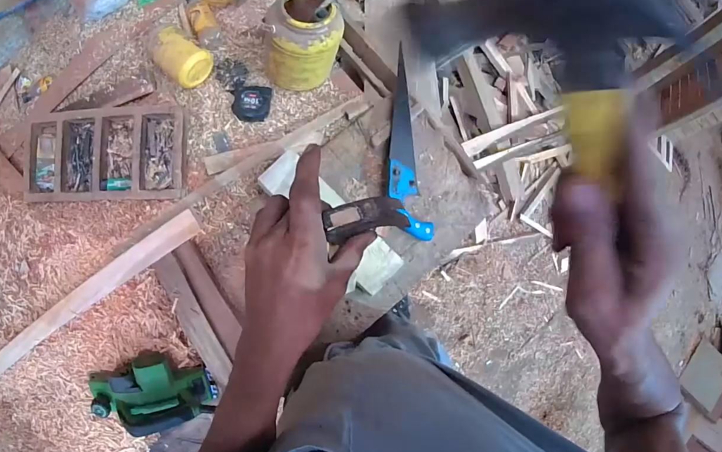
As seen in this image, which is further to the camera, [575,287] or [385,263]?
[385,263]

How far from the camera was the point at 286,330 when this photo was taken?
0.28m

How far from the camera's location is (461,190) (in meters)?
0.80

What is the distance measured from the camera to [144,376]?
20.27 inches

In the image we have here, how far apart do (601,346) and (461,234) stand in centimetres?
64.2

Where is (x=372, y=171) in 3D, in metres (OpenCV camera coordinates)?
(0.024, -0.114, 0.759)

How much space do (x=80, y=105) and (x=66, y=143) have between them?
4.39 inches

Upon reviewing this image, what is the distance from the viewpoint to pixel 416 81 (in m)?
1.06

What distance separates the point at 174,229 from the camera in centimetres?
55.4

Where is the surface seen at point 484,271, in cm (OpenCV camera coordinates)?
(52.4, 19.5, 146.7)

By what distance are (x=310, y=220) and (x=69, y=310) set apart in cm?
57.0

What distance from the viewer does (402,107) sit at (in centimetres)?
76.9

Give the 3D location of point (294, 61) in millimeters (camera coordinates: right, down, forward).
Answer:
(-126, -319, 644)

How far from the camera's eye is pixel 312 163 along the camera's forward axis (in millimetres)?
302

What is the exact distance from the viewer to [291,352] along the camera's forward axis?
28.0cm

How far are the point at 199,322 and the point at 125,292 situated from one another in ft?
0.53

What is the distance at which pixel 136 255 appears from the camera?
1.751 feet

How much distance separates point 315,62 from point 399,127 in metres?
0.23

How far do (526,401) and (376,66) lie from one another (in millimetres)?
1566
